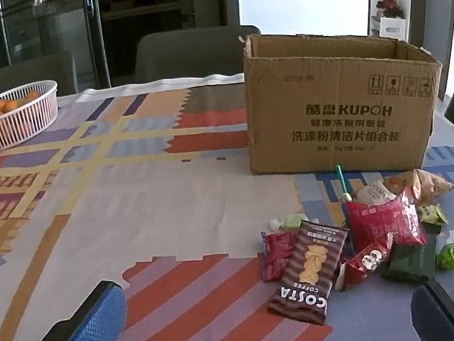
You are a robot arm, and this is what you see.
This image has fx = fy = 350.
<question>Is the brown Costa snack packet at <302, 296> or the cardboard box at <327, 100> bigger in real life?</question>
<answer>The cardboard box.</answer>
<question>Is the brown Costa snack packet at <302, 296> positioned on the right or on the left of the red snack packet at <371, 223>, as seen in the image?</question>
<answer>Left.</answer>
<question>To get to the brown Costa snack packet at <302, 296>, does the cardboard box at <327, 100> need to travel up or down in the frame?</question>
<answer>Down.</answer>
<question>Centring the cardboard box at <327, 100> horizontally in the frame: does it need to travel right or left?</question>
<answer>Left.</answer>
